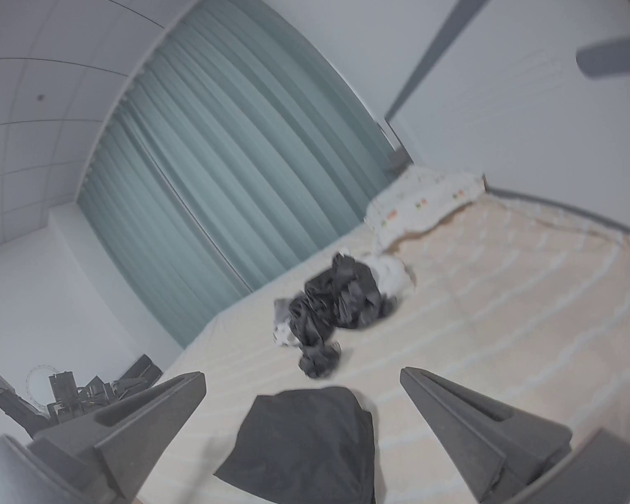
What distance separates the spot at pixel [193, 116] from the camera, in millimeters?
1795 mm
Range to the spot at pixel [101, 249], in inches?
80.4 in
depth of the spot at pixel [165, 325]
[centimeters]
230.0 cm
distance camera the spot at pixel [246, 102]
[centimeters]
167.3 cm
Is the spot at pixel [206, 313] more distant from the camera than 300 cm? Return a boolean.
false
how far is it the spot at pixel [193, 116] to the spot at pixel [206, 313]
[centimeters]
210.9 cm
